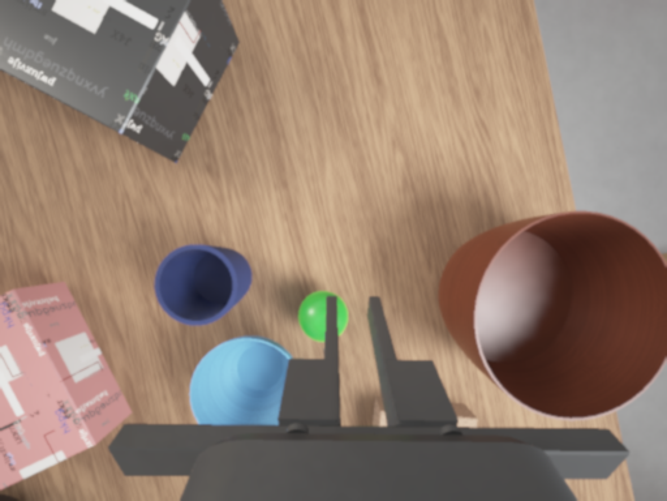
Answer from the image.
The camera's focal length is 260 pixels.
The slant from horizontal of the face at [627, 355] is 87 deg.
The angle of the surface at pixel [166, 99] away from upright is 0 deg.
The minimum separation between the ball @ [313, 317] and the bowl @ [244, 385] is 18 mm.
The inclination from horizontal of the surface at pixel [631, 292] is 87 deg.
